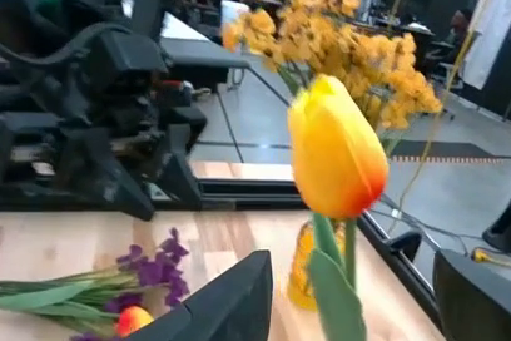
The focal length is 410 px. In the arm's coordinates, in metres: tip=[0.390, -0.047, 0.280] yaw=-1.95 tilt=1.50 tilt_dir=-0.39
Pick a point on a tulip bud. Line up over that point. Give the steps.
Tulip bud: pixel (336, 148)
Spot straight below the gripper: below the image
Error right in the image ≈ -0.010 m
Error up in the image ≈ 0.030 m
Image right, in the arm's axes = (cos(yaw), sin(yaw)) = (cos(-1.95), sin(-1.95)) = (-0.370, -0.929)
Image up, in the arm's axes = (-sin(yaw), cos(yaw)) = (0.929, -0.370)
Move = error right × image right + error up × image up = -0.010 × (-0.370, -0.929) + 0.030 × (0.929, -0.370) = (0.032, -0.002) m
Goal = tip + move = (0.390, -0.047) + (0.032, -0.002) = (0.422, -0.049) m
Length of the move = √(0.032² + (-0.002)²) = 0.032 m
Lined up already (within 0.02 m)? 0.032 ≥ 0.02, so no
